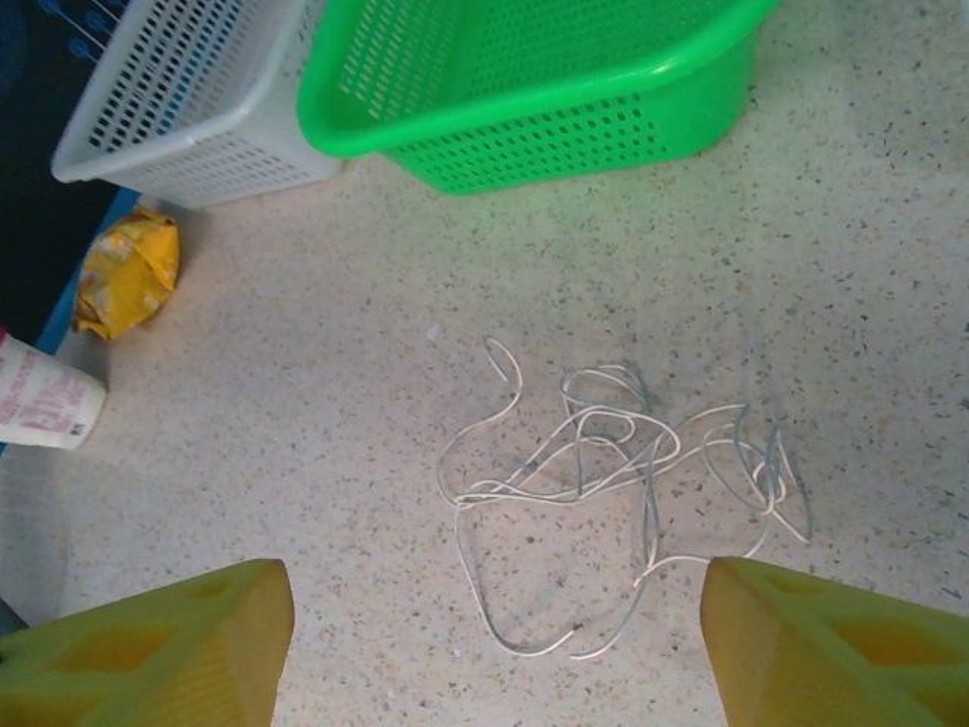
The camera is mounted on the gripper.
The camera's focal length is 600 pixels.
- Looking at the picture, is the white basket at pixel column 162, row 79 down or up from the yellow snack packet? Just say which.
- Up.
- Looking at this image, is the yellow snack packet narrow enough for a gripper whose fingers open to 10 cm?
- Yep.
